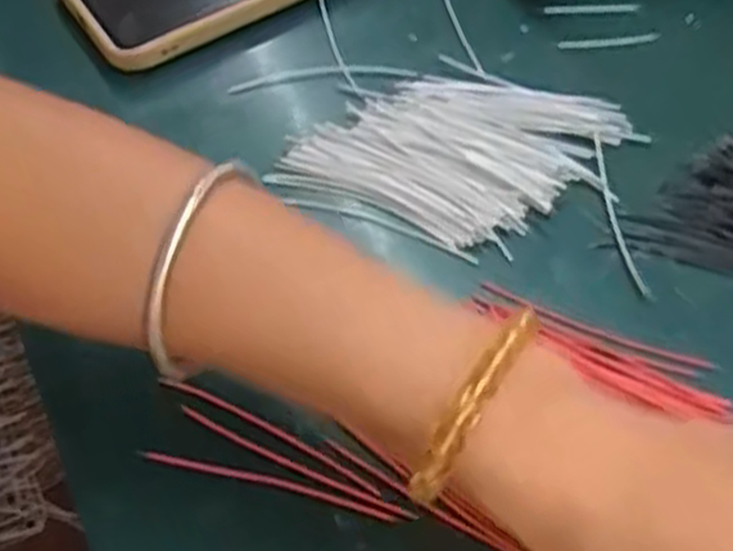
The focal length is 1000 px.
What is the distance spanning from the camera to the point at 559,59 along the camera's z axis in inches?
17.08

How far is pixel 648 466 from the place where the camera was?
0.25 meters

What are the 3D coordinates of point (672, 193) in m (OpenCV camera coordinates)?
(0.115, -0.031, 0.383)

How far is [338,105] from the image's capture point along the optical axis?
40.9 centimetres

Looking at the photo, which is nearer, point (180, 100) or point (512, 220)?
point (512, 220)

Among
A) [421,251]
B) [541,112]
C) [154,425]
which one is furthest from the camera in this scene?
[541,112]

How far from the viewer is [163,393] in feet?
1.08

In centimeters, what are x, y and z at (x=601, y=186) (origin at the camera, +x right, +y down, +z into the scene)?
(8.9, -3.4, 38.5)

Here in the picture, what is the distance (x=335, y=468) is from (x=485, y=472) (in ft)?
0.28

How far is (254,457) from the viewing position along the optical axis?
0.32 metres

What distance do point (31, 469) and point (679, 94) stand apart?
437 millimetres

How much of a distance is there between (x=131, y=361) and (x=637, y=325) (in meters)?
0.17

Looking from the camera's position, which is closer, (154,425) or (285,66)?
(154,425)

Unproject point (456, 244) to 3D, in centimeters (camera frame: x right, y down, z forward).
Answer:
(3.3, -1.2, 37.0)

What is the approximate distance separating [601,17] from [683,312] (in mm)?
152

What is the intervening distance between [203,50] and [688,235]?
0.702 ft

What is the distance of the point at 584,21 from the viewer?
442 millimetres

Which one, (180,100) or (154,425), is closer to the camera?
(154,425)

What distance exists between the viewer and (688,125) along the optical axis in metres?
0.40

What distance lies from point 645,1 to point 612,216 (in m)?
0.12

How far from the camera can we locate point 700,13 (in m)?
0.44

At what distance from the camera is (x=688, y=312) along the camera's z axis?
358 millimetres

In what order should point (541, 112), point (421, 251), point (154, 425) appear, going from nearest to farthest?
point (154, 425), point (421, 251), point (541, 112)
